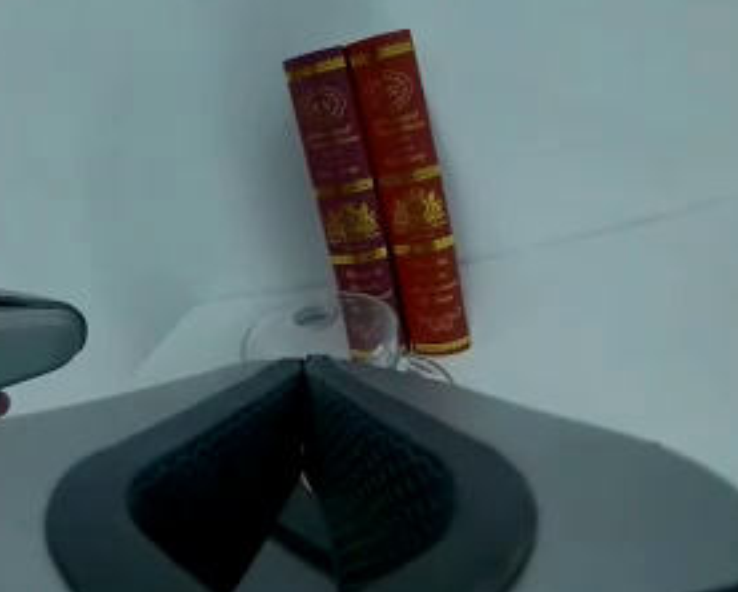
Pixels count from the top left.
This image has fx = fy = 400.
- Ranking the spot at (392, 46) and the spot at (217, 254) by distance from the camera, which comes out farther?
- the spot at (217, 254)
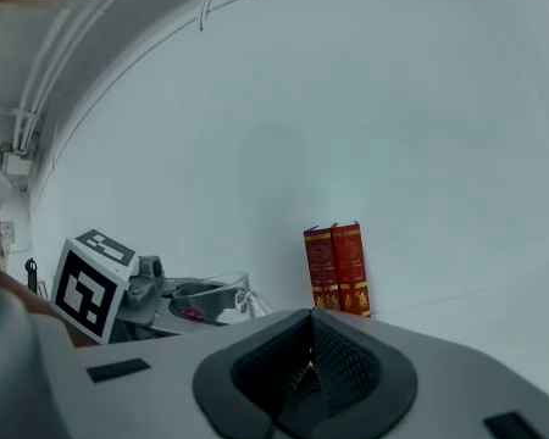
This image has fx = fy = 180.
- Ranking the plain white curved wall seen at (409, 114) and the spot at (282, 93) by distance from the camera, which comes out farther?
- the spot at (282, 93)
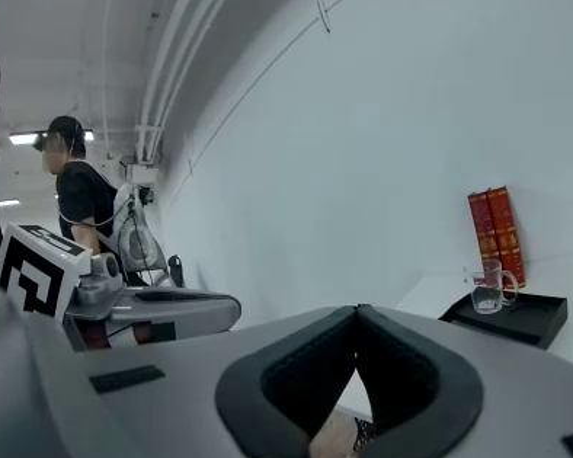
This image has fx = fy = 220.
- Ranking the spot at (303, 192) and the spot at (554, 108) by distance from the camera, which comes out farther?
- the spot at (303, 192)
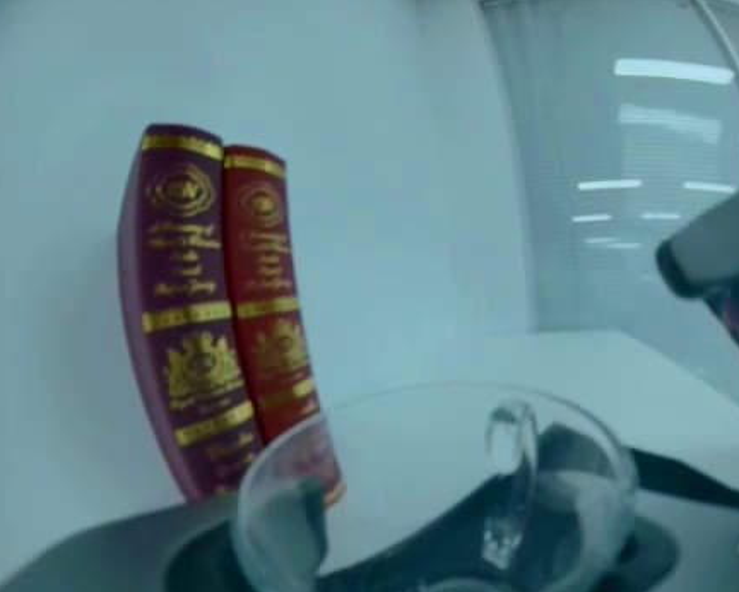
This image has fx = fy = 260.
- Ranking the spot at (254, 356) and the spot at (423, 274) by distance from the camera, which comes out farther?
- the spot at (423, 274)
